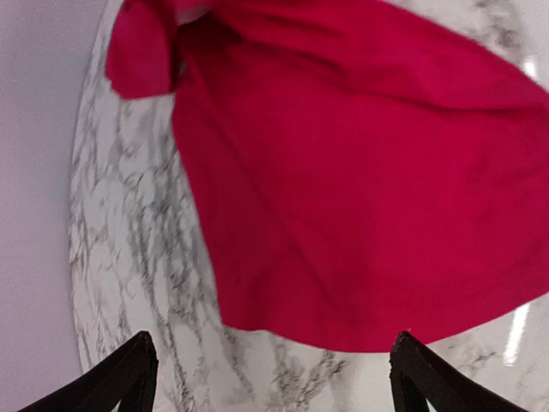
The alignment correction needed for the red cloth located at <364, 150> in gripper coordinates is 0.067 metres right and 0.035 metres up.
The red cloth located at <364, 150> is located 0.159 metres from the end effector's fingertips.
